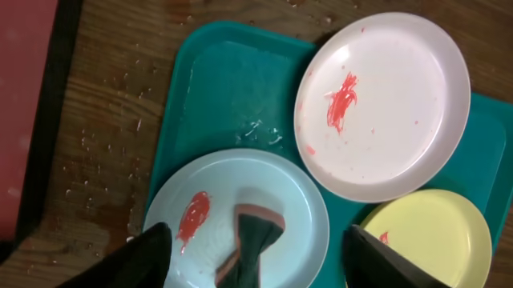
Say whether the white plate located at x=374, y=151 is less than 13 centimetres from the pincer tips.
no
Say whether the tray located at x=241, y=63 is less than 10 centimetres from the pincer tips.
no
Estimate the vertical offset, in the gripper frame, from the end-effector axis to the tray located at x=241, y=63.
up: 3.1 centimetres
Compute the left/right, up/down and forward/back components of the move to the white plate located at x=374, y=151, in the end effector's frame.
right: 13.0 centimetres; down: 6.1 centimetres; forward: 18.4 centimetres
